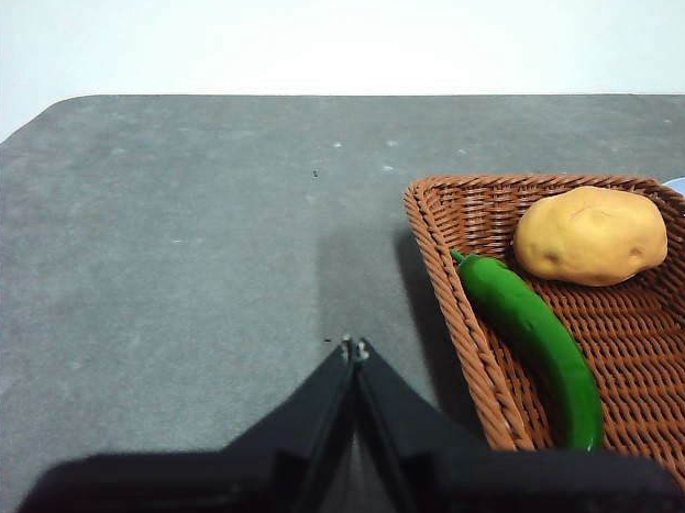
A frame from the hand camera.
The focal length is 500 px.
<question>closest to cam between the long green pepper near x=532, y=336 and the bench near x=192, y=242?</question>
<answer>The long green pepper</answer>
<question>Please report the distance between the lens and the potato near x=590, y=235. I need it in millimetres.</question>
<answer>Around 297 mm</answer>
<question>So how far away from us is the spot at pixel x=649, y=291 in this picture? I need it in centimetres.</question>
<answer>Around 32.6 cm</answer>
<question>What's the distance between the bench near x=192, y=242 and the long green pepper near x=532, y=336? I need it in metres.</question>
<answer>Around 0.261 m</answer>
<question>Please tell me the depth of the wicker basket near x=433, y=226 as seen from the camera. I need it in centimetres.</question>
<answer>Around 29.5 cm</answer>
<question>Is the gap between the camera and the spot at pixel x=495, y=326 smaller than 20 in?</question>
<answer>Yes</answer>
